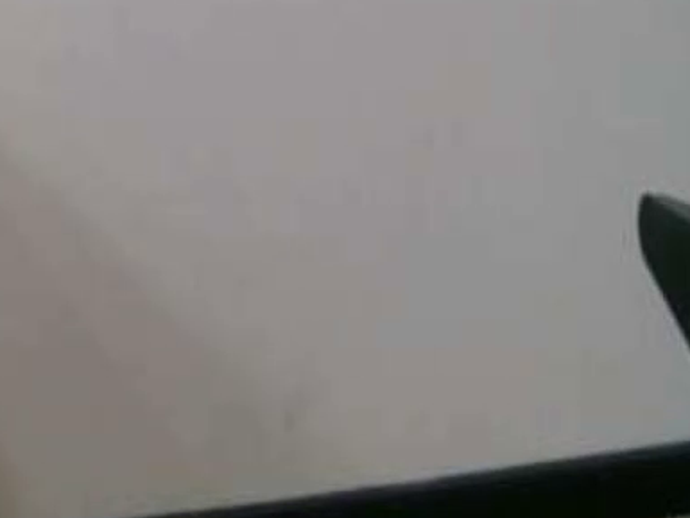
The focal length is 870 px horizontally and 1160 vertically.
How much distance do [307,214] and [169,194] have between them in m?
0.11

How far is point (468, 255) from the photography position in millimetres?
705

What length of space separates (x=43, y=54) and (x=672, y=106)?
0.48 m

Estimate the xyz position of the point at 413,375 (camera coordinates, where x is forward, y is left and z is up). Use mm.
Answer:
(730, -52, -69)

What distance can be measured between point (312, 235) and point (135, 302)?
14.7 centimetres

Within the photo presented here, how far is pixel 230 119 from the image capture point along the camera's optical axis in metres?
0.65

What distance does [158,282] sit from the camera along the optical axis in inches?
26.94

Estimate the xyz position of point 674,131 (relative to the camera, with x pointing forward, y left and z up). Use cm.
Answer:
(69.5, -24.8, 7.5)

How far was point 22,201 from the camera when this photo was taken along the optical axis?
65.5cm

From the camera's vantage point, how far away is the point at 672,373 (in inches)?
29.64

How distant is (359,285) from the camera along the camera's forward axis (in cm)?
70.3

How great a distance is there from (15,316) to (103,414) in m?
0.10

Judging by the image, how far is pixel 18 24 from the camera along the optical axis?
0.62 metres

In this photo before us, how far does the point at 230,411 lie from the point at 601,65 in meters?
0.35

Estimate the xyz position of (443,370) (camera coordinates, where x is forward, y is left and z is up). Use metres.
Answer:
(0.731, -0.076, -0.065)

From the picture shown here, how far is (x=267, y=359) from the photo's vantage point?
71.3cm

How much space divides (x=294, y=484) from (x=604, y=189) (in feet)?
1.01

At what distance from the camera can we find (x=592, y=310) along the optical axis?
730 millimetres
